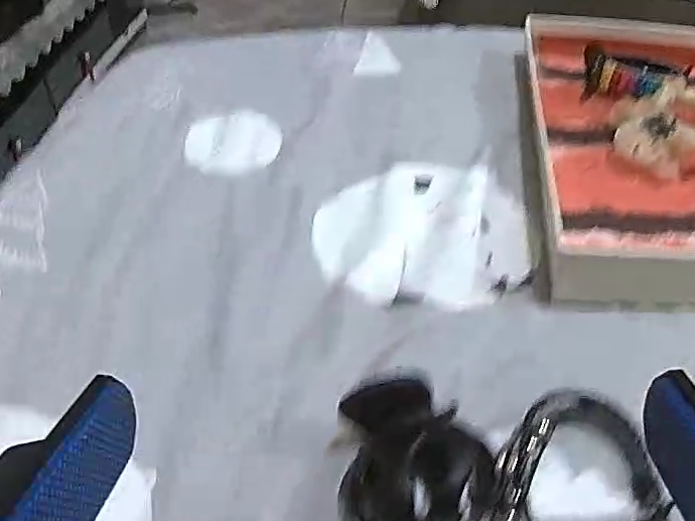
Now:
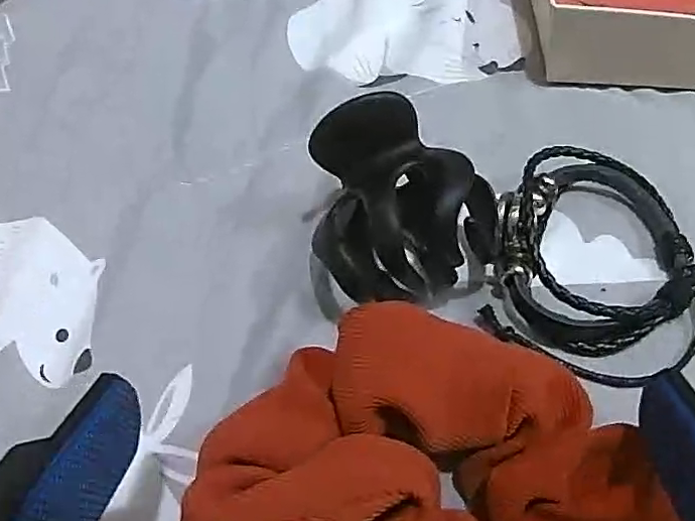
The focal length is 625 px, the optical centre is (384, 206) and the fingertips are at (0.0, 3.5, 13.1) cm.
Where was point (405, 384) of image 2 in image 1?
out of view
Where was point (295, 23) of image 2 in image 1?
[319, 223]
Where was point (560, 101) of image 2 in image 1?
[562, 326]
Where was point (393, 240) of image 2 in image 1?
[406, 496]
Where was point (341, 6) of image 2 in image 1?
[363, 205]
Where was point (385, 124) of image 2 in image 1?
[404, 398]
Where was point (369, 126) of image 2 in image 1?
[389, 398]
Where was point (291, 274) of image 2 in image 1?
[320, 507]
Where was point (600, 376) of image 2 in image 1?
out of view
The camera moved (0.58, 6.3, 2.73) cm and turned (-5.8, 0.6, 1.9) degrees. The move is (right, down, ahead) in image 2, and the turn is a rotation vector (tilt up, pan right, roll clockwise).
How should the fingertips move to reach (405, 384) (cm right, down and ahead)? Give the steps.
In image 1: out of view, so can't triangulate
Estimated depth ≈ 11.8 cm
Right of the camera = (x − centre x) × depth / focal length = (405 − 384) × 11.8 / 625 = 0.4 cm
Down from the camera = (y − centre y) × depth / focal length = (384 − 206) × 11.8 / 625 = 3.4 cm
Offset = (right, down, depth) − fingertips = (0.4, 3.4, 11.8) − (0.0, 3.5, 13.1) = (0.4, -0.1, -1.3) cm
Between the fingers? yes
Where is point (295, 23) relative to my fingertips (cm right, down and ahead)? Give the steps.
In image 1: (319, 223)
Lens distortion: small
Corrected for the turn = (319, 223) rotated by (5.8, -0.6, -1.9) degrees = (312, 162)
Shift in y = 162 − 23 = 139 px
Pixels from centre = 162 − 206 = -44 px
Depth = (focal length × move down − pixels from centre × move ahead) / shift = (625 × 6.3 − (-44) × 2.73) / 139 = (3937.5 − (-120.12)) / 139 = 4057.62 / 139 = 29.2 cm
Right of the camera ≈ -4.3 cm
Down from the camera ≈ -8.9 cm
Offset = (right, down, depth) − fingertips = (-4.3, -8.9, 29.2) − (0.0, 3.5, 13.1) = (-4.3, -12.4, 16.1) cm
Between the fingers? no
